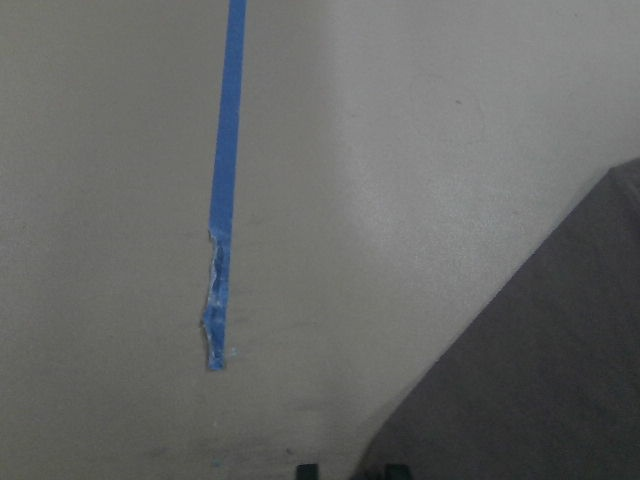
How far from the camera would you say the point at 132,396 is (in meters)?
0.167

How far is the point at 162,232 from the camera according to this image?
19.9 centimetres

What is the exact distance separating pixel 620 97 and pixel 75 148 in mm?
294

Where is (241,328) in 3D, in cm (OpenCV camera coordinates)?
(-3.1, 3.4, 18.2)

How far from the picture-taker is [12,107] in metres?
0.224

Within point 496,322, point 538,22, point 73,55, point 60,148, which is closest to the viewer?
point 496,322

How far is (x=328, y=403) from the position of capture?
172 millimetres

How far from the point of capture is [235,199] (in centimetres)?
21.0

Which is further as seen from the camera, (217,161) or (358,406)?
(217,161)

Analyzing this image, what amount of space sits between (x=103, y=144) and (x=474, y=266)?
0.179 metres

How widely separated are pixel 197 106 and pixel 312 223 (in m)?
0.088

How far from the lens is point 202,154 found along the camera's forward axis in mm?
220

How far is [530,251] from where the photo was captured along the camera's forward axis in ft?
0.693

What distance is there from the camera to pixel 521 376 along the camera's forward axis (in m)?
0.183

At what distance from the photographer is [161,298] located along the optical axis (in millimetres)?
185

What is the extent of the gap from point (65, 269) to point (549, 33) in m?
0.301

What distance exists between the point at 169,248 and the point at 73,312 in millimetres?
43

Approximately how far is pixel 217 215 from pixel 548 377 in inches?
5.97

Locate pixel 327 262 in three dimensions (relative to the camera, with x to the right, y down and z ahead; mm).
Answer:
(3, 8, 199)

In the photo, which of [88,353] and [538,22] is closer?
[88,353]

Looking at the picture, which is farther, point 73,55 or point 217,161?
point 73,55

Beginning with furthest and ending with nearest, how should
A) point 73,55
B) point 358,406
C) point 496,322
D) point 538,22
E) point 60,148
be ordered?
point 538,22 > point 73,55 > point 60,148 > point 496,322 > point 358,406

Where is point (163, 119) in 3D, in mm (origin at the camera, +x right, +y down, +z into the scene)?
(-77, -60, 228)
